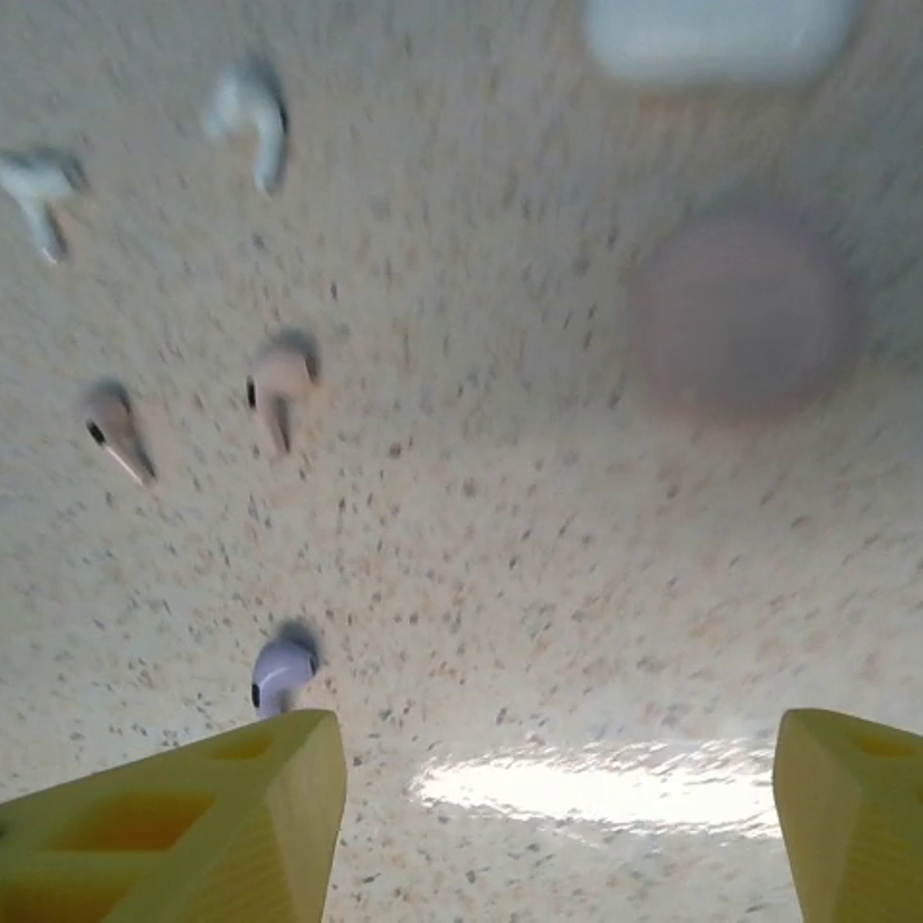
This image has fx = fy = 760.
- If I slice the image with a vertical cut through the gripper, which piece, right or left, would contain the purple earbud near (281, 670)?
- left
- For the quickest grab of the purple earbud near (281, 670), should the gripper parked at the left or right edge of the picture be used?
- left
